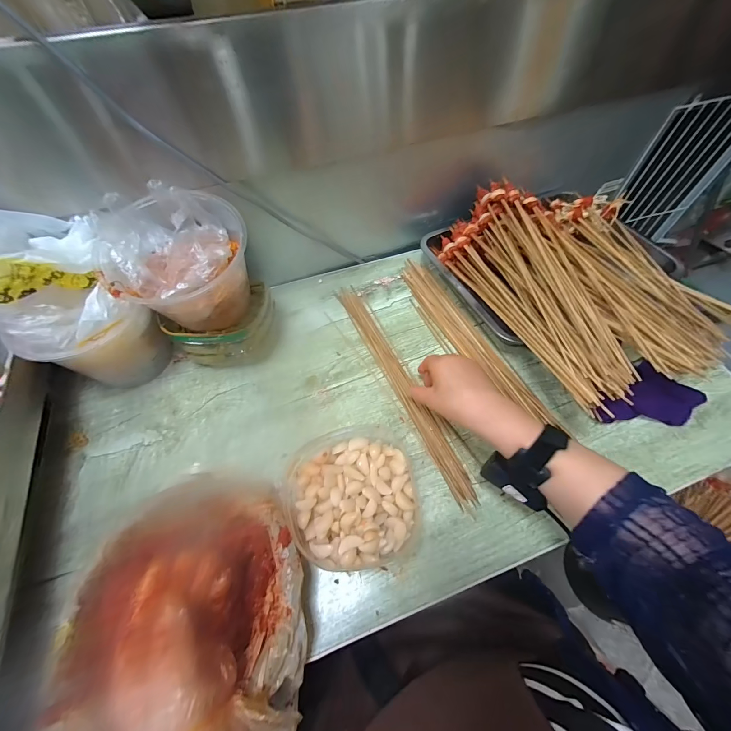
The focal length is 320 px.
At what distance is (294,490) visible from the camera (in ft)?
1.237

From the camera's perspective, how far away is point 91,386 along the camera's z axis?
1.630 feet

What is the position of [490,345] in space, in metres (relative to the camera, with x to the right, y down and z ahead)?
(0.207, -0.033, 0.525)

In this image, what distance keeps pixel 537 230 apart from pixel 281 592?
62.8 cm

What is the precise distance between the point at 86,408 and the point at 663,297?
35.68 inches

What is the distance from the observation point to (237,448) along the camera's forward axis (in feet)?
1.448

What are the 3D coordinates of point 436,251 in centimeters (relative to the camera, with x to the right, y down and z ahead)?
(13.5, -21.6, 60.2)

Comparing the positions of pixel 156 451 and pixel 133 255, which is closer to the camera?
pixel 133 255

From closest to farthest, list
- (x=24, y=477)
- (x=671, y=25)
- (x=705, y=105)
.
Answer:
(x=24, y=477) < (x=705, y=105) < (x=671, y=25)

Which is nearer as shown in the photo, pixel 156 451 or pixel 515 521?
pixel 515 521

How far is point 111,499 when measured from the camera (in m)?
0.406

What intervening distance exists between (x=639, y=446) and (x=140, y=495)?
0.663 meters

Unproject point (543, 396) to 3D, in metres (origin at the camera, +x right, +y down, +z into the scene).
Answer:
(0.265, 0.046, 0.473)

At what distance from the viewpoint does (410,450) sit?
1.436 ft

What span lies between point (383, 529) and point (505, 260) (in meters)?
0.458

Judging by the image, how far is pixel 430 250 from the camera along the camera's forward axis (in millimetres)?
598

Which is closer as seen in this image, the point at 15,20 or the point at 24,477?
the point at 15,20

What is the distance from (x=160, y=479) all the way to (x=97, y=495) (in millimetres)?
78

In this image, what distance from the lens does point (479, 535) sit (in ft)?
1.248

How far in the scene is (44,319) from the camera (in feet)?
1.167

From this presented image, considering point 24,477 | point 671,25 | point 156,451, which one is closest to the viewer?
point 24,477

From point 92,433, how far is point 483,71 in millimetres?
1879

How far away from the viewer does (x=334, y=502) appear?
1.210 feet
